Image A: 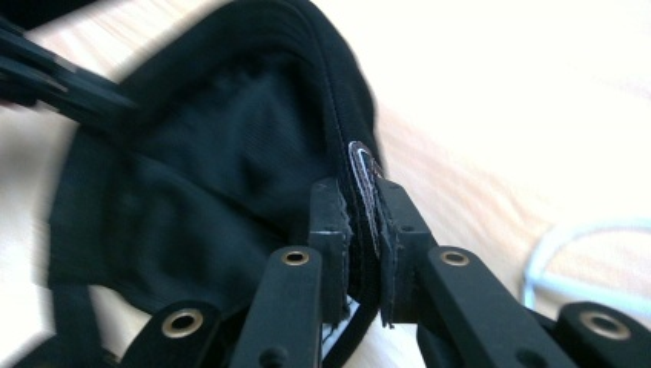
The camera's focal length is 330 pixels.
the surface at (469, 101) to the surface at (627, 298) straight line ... 6 inches.
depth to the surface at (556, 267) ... 7 inches.
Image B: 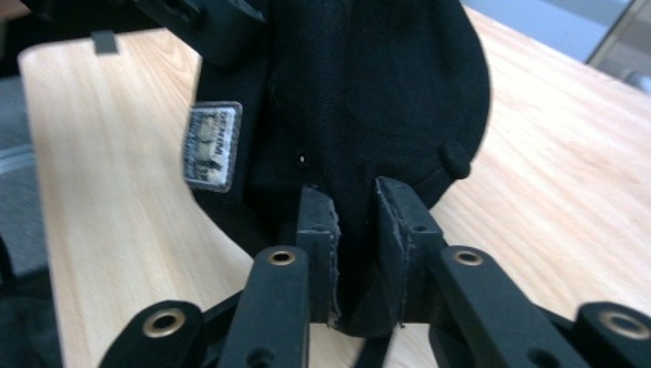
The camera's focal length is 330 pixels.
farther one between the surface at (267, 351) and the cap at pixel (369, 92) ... The cap at pixel (369, 92).
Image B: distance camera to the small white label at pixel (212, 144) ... 4 inches.
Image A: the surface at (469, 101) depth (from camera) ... 10 inches.
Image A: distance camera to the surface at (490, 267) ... 7 inches.
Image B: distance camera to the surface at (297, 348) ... 2 inches.
